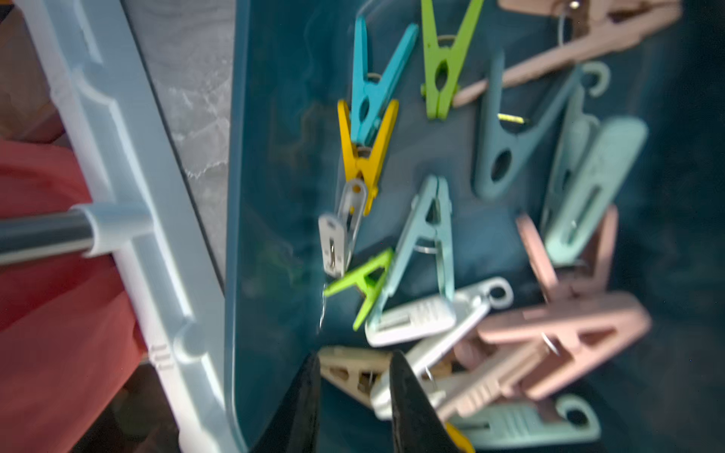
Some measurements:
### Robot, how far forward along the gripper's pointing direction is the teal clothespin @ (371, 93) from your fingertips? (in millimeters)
74mm

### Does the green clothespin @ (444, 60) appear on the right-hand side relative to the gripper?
yes

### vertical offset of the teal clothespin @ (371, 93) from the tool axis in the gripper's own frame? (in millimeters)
up: 85mm

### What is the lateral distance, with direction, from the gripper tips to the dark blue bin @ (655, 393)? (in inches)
right: 4.1in

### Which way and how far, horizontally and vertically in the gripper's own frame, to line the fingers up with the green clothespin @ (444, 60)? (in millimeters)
right: 39mm, up: 97mm

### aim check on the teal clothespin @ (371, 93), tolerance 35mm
no

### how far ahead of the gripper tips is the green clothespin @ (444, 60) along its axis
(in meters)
0.070m

